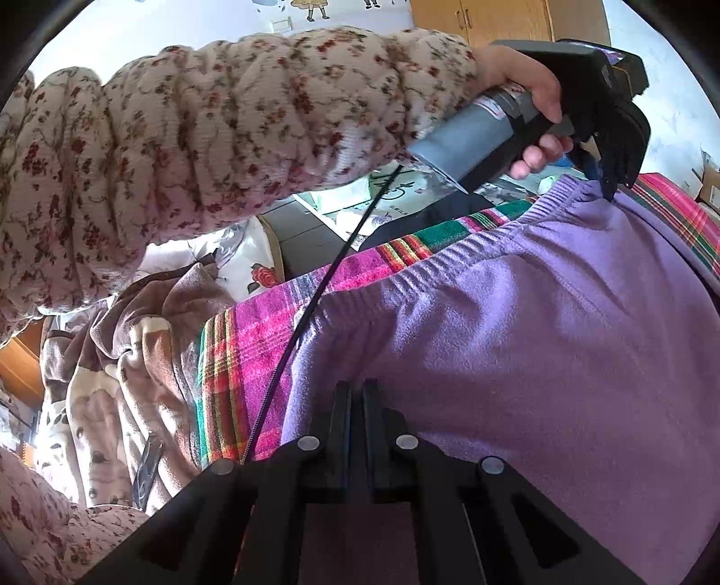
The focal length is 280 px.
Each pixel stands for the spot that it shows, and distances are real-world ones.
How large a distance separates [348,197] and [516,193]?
30.7 centimetres

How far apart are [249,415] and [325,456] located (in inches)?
2.80

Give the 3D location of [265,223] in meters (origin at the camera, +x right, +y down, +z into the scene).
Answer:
(-0.317, -0.313, 0.886)

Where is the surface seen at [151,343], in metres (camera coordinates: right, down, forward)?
(-0.479, 0.066, 0.514)

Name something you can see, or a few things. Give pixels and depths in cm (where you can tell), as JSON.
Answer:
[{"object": "brown-and-cream fleece", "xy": [125, 383], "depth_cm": 46.4}, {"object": "black cable", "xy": [311, 306]}, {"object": "floral sleeve", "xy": [225, 125]}]

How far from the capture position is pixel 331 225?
1.436ft

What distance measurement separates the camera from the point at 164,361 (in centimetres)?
49.2

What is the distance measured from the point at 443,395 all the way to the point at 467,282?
0.062m

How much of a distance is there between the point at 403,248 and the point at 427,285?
0.050m

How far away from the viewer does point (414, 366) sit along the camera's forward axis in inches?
4.75

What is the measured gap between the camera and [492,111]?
0.086 meters

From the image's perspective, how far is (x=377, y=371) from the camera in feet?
0.410

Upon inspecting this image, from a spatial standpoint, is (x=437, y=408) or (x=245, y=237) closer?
(x=437, y=408)

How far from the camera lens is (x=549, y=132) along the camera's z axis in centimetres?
9.9

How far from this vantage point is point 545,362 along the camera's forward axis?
108mm

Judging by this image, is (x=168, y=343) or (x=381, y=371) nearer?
(x=381, y=371)

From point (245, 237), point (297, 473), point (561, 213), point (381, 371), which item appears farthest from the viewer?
point (245, 237)

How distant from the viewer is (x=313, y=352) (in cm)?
13.3
